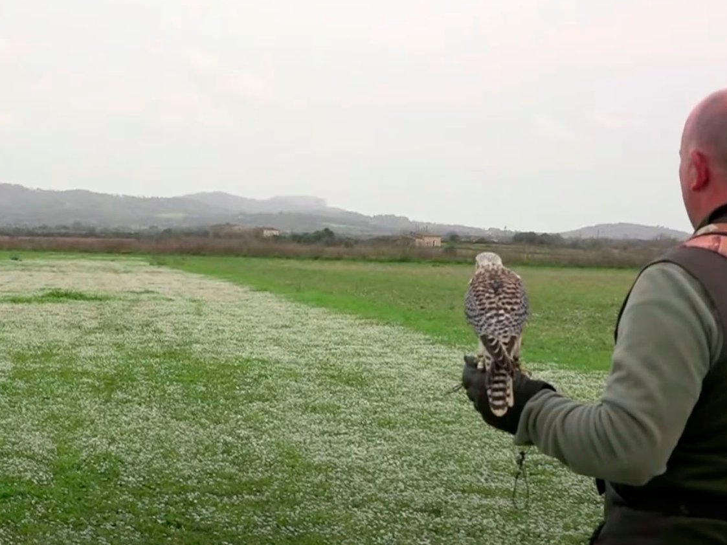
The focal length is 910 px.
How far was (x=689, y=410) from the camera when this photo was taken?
297 cm

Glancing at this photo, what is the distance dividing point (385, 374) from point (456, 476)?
26.3ft

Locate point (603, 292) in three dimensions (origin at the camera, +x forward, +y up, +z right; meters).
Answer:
(56.46, -1.21, 14.73)

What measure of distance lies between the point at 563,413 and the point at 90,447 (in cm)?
955

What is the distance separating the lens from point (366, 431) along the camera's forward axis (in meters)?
13.4

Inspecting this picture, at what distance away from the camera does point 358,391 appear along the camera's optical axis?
16.8 meters

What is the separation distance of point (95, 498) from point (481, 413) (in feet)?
22.0

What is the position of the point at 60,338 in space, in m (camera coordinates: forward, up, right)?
(23.48, -1.73, -7.87)

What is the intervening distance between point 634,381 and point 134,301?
1399 inches

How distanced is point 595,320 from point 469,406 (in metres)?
20.8

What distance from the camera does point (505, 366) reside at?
13.0 feet

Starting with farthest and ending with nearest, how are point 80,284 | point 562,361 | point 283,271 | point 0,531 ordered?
point 283,271 > point 80,284 > point 562,361 > point 0,531

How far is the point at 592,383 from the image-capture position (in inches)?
735

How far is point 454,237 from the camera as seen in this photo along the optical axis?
47288mm

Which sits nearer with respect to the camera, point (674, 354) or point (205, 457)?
point (674, 354)

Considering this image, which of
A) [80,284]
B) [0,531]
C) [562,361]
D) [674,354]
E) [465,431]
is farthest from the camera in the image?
[80,284]

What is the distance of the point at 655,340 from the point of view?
2.97 meters

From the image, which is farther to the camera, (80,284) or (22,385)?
(80,284)

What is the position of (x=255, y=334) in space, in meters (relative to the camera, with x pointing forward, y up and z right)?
(25.89, -1.76, -3.08)

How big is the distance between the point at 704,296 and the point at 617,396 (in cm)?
43

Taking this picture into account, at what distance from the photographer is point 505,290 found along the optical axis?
16.6 ft

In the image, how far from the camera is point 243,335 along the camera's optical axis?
25393 millimetres

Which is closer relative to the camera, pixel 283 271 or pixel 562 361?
pixel 562 361
